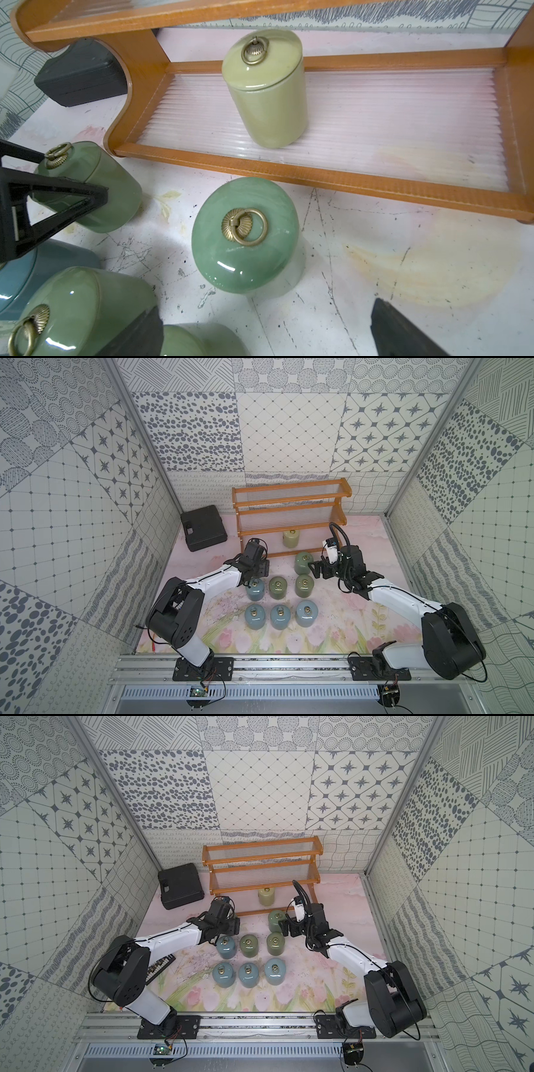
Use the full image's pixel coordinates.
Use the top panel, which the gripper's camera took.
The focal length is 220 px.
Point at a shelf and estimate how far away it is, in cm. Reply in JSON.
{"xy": [327, 179], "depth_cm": 22.3}
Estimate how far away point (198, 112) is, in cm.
34.5
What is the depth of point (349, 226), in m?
0.221
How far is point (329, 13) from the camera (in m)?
0.373
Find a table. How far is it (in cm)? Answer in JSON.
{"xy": [396, 257], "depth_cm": 19.9}
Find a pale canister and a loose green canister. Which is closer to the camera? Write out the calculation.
Pale canister: at (267, 92), depth ~ 19.6 cm
Loose green canister: at (246, 237), depth ~ 14.2 cm
Compare the depths: 14.2 < 19.6
Answer: loose green canister
